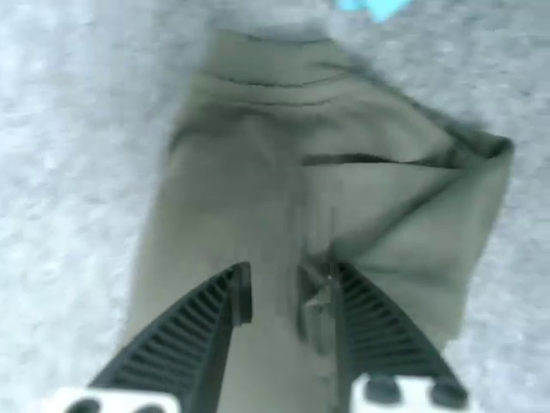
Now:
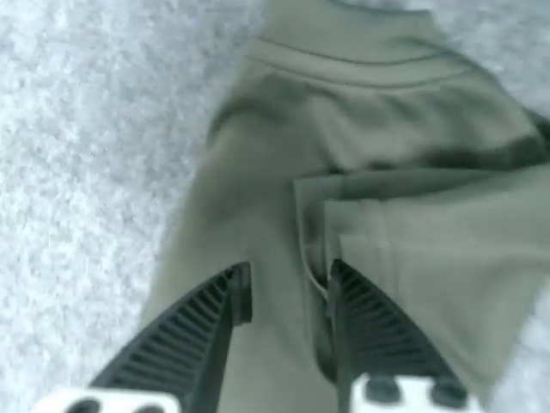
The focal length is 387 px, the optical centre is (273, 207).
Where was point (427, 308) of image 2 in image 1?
hidden
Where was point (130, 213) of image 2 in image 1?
[105, 227]
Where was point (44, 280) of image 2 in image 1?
[35, 294]
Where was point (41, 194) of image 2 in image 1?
[27, 218]
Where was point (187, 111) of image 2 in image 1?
[147, 135]
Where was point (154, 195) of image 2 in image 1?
[124, 210]
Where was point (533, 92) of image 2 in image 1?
[436, 95]
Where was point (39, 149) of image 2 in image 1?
[23, 178]
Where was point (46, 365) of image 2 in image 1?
[43, 370]
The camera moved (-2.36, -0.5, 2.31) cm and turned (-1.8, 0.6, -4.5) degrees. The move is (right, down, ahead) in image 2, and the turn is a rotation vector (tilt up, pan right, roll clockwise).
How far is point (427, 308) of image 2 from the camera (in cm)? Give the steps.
Match in image 1: hidden, so can't triangulate
Depth by eye ~ 14.5 cm
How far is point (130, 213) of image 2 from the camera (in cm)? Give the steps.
Match in image 1: (105, 227)
Lens distortion: small
Without the rotation = (105, 227) rotated by (1.8, -0.6, 4.5) degrees = (100, 201)
Disparity in x = 100 - 130 = -30 px
Pixels from centre = 100 - 273 = -173 px
Depth = (focal length * move right - pixels from centre * move ahead) / disparity = (387 * (-2.36) - (-173) * 2.31) / (-30) = (-913.32 - (-399.63)) / (-30) = -513.69 / (-30) = 17.1 cm
